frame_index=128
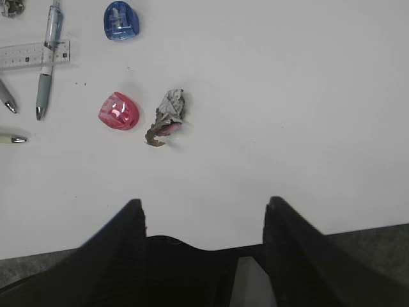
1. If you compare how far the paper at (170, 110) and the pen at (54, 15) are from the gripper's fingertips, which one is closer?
paper
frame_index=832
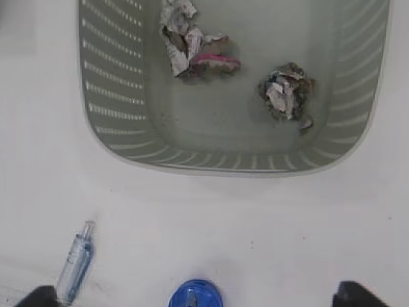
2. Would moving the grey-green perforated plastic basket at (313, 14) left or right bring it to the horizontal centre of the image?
left
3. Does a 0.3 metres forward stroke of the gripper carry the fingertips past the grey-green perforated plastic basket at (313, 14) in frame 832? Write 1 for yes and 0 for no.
1
